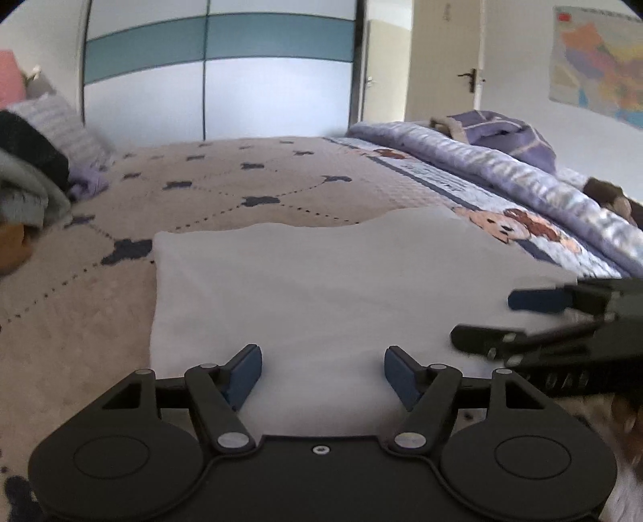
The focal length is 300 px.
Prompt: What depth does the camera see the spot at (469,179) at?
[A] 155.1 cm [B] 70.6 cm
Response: [B]

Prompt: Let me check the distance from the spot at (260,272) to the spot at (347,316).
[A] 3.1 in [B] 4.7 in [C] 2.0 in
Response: [A]

